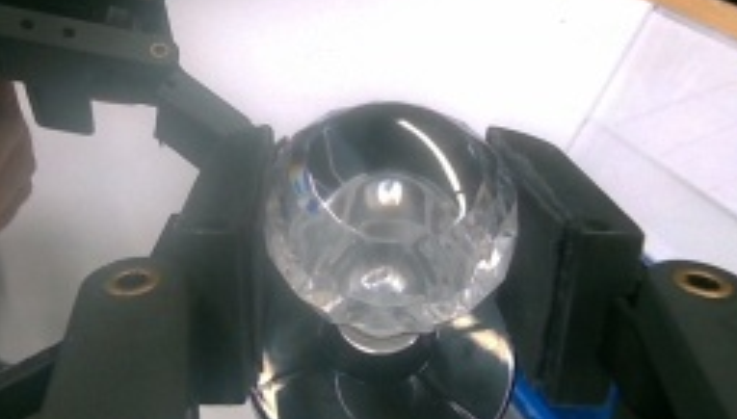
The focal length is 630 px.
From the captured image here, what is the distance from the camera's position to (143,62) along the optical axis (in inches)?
6.21

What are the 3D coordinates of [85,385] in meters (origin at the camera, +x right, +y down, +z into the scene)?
(-0.025, 0.015, 0.055)

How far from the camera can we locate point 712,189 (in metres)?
0.307

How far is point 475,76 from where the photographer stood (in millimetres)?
377

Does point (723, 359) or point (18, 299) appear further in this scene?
point (18, 299)

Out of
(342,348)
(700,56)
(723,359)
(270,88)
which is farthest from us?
(700,56)

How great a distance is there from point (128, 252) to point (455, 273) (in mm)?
213

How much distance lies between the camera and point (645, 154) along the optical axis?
0.326 meters

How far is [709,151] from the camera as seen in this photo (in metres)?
0.330

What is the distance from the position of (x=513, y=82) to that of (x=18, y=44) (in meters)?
0.286

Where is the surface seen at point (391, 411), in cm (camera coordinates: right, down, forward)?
(0.3, 2.9, 9.3)

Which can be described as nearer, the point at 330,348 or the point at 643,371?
the point at 643,371

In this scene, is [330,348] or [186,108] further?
[186,108]

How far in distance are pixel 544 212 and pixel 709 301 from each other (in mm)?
20

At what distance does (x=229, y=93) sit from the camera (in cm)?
35.1

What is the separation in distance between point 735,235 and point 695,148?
65 mm

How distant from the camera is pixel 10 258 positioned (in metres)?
0.251

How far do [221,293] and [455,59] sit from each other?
0.343 m

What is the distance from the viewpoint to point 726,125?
1.145 ft

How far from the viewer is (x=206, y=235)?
0.239ft

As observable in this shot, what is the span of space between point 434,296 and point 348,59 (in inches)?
13.04

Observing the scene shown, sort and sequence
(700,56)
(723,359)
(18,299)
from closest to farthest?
(723,359)
(18,299)
(700,56)

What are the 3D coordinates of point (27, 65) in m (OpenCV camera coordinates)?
(-0.089, -0.037, 0.155)
